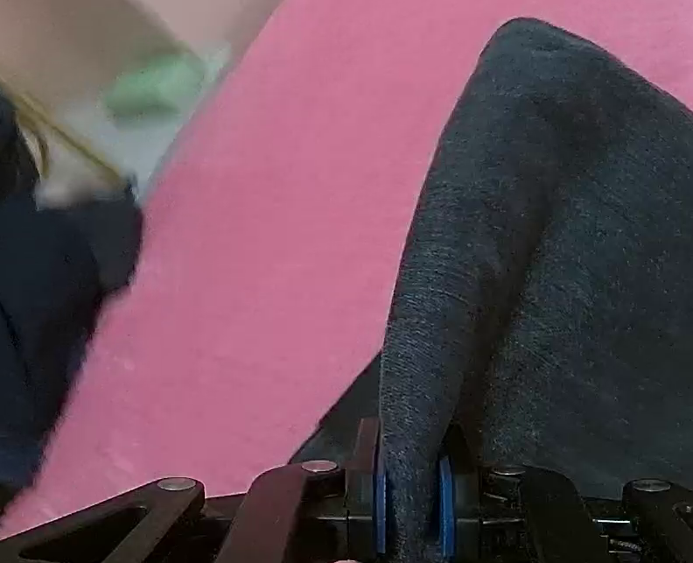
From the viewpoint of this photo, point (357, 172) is 51.6 cm away.
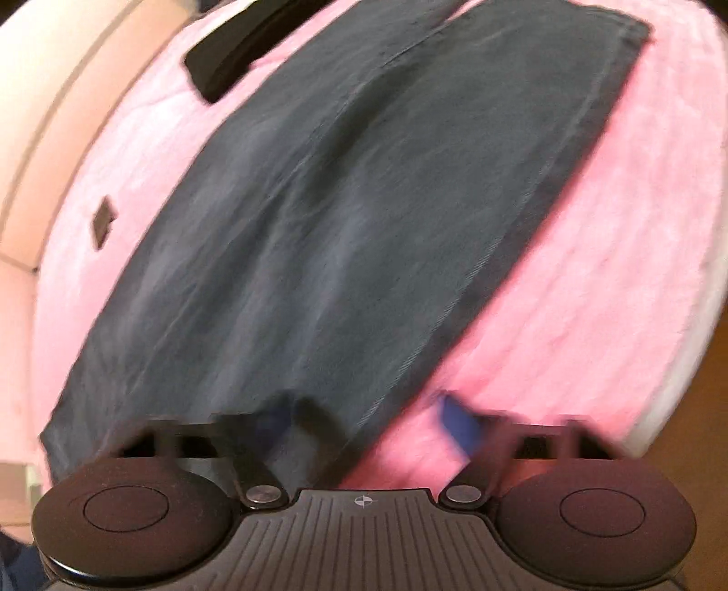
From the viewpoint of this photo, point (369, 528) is 5.0 cm away.
